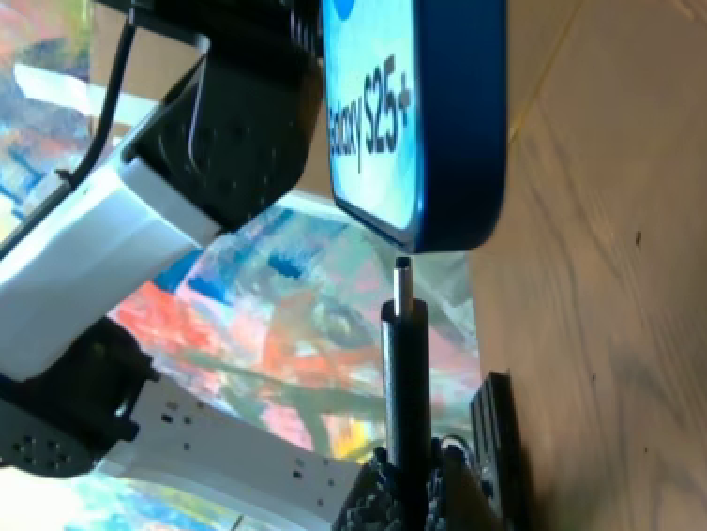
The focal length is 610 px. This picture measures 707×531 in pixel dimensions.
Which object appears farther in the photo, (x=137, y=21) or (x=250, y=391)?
(x=250, y=391)

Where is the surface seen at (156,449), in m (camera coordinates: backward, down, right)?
(-0.407, 0.122, -0.129)

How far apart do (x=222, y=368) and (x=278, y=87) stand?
1063mm

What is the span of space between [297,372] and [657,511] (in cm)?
90.6

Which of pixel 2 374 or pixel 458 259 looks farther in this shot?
pixel 458 259

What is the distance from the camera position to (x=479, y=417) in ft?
2.159

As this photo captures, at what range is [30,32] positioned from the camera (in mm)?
870

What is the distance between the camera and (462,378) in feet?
3.619

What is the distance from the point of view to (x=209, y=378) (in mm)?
1256

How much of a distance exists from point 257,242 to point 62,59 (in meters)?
0.385

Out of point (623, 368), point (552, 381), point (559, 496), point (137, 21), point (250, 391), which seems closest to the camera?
point (137, 21)

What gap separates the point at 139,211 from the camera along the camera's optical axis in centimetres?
26.5

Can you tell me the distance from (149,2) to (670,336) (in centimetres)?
37.3

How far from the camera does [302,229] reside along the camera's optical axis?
1016 millimetres

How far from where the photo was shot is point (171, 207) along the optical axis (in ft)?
0.856

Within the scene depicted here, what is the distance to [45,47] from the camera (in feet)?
2.886

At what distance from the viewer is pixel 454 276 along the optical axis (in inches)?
40.40

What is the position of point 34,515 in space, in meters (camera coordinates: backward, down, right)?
(-1.630, 0.656, -0.834)

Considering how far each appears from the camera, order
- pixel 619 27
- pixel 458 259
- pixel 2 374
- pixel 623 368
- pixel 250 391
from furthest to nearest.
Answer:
pixel 250 391, pixel 458 259, pixel 619 27, pixel 623 368, pixel 2 374

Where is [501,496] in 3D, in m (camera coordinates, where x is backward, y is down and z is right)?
(-0.541, 0.211, 0.136)

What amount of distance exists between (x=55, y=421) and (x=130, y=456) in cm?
5.3

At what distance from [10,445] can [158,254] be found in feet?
0.602
